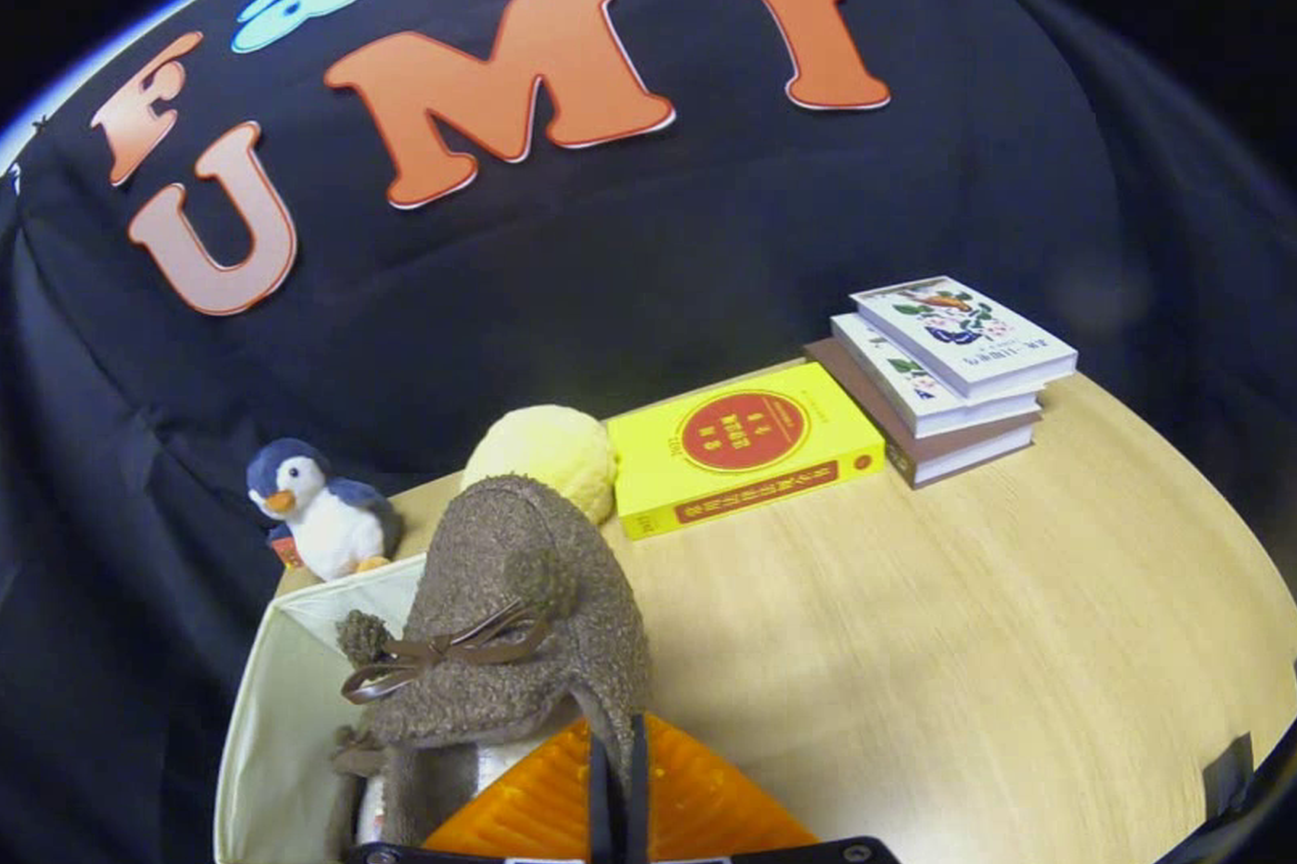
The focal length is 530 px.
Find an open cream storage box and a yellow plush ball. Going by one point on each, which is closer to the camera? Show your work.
Open cream storage box: pixel (277, 711), depth ≈ 30.8 cm
Yellow plush ball: pixel (543, 454), depth ≈ 49.0 cm
Comparison: 30.8 < 49.0
Closer: open cream storage box
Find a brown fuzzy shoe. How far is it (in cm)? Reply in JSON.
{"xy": [527, 615], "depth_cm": 15.1}
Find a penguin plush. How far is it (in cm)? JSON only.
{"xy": [321, 510], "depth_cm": 55.4}
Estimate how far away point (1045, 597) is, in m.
0.324
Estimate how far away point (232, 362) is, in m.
0.680
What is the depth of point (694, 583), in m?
0.460
